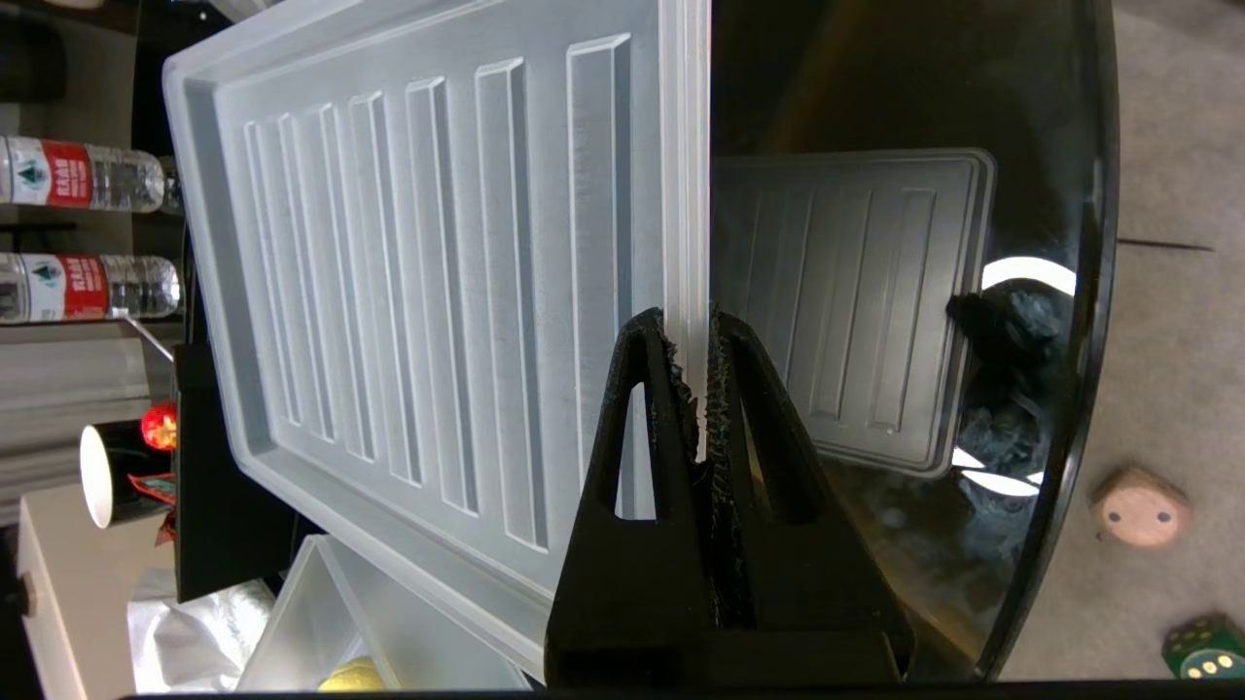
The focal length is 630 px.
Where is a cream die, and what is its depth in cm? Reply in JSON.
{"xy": [1139, 507], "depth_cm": 47.5}
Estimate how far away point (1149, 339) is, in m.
0.478
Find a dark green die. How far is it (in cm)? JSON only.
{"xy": [1206, 648], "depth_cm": 47.2}
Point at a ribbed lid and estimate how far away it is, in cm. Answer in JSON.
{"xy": [409, 282], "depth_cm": 22.1}
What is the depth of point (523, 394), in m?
0.199
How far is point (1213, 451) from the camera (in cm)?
46.1
